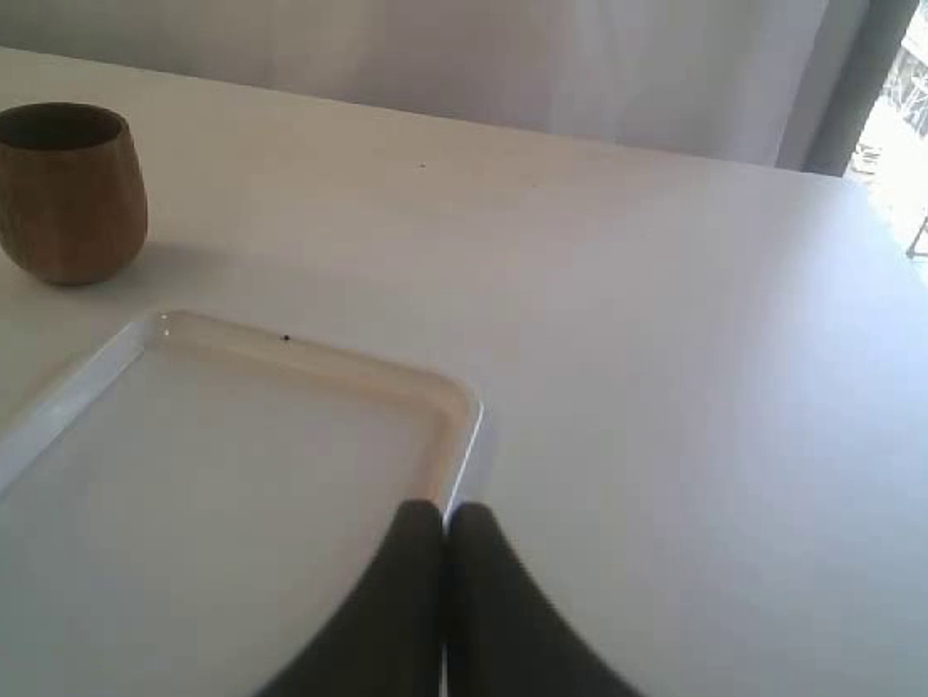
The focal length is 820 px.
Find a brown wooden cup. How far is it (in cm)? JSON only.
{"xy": [64, 191], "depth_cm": 40.3}
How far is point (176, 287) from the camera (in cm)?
45.4
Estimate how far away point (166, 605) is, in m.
0.288
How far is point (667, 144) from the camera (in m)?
0.714
